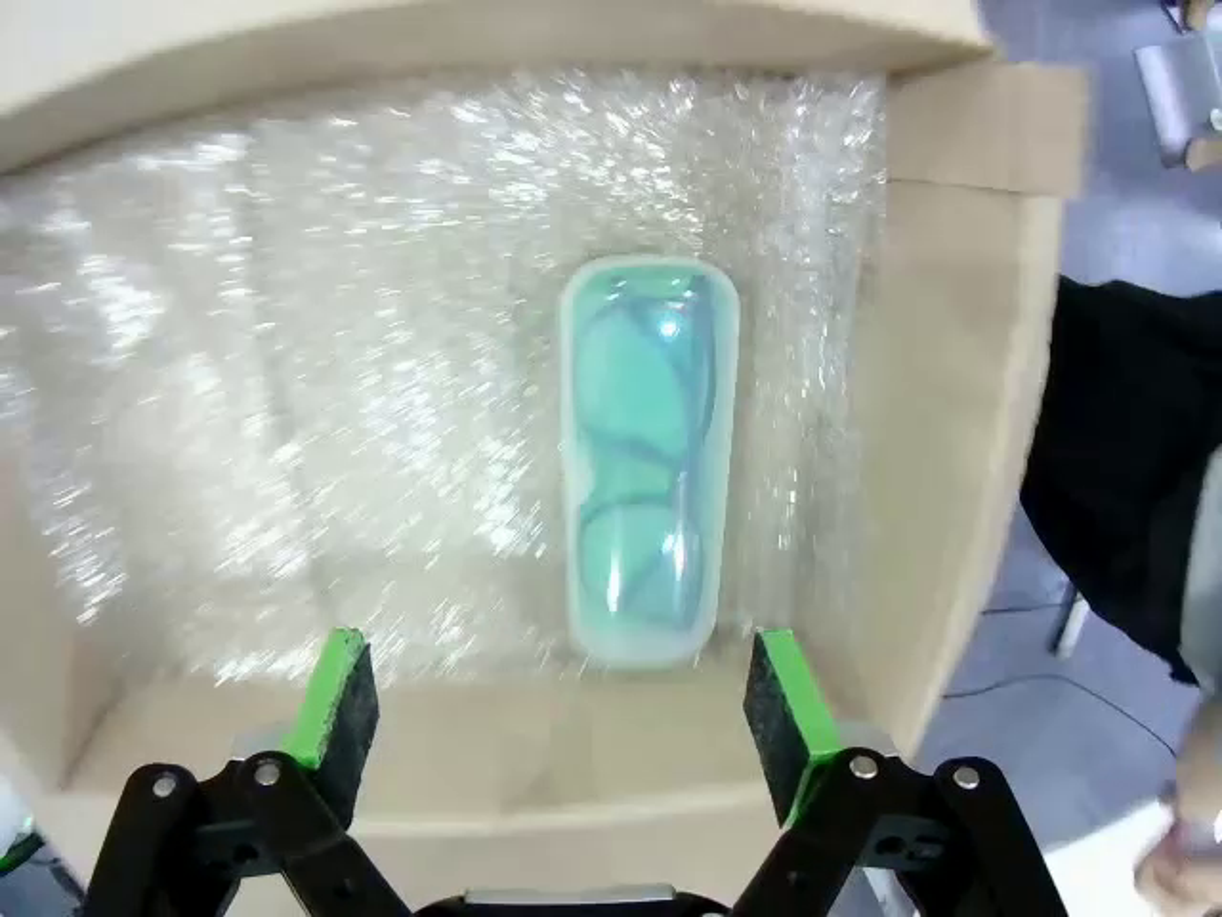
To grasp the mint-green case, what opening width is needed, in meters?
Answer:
0.059 meters.
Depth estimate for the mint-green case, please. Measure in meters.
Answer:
0.237 meters.
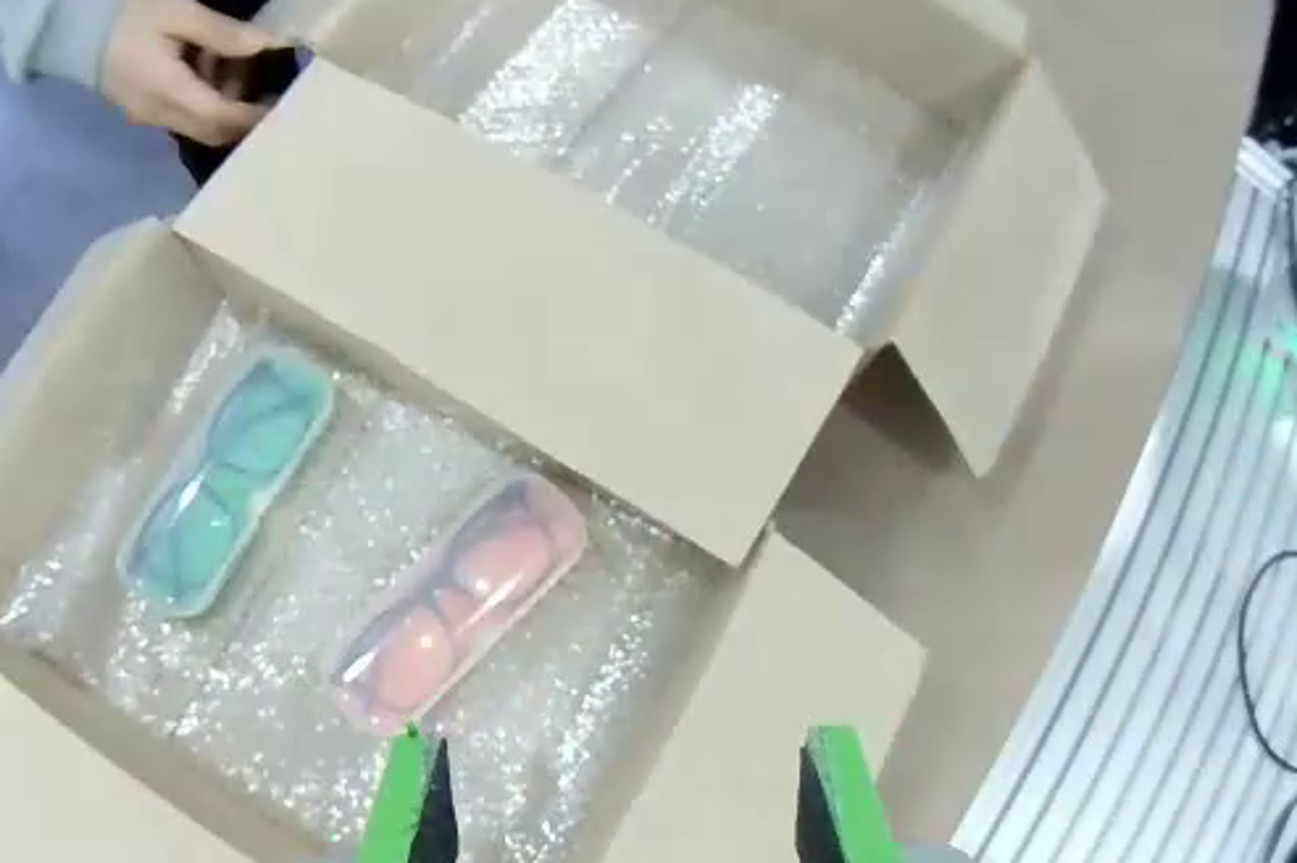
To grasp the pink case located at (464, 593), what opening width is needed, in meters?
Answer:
0.057 meters.
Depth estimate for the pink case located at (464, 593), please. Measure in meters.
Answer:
0.523 meters.
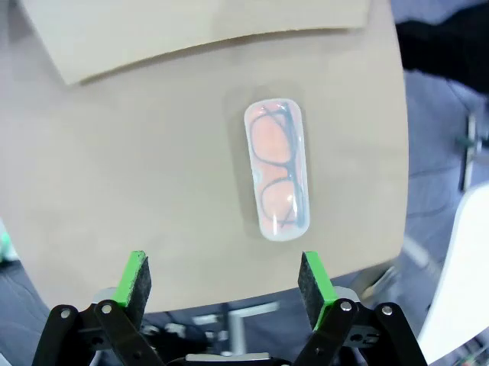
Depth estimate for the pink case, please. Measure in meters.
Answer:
0.319 meters.
